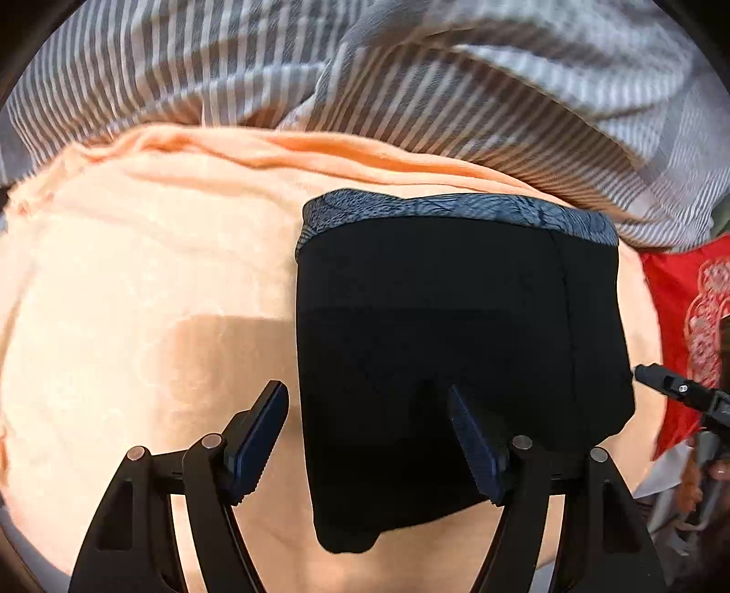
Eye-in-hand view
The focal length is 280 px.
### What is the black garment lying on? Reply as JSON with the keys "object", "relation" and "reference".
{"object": "black garment", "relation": "on", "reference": "peach cloth"}

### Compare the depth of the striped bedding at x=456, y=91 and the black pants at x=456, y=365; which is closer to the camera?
black pants

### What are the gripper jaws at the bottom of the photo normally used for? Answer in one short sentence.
They are used to grasp and hold objects.

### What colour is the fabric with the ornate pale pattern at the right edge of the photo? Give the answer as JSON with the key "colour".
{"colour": "red"}

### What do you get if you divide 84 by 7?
It is 12.

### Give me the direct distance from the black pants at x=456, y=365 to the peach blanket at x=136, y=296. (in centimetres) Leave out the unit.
20.5

